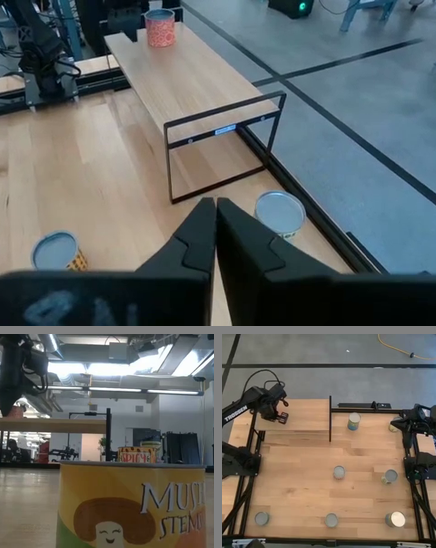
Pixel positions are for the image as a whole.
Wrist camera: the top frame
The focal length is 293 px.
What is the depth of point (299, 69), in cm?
254.7
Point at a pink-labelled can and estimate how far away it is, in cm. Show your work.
Position in the image: (159, 28)
Opposite edges: (146, 28), (173, 27)
Apparent span = √((173 - 146)² + (28 - 27)²) = 27 px
Actual span ≈ 5.9 cm
Depth = focal length · actual span / apparent span = 293 · 5.9 / 27 = 64.0 cm
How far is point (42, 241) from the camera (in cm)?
41.6
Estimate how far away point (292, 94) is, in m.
2.269
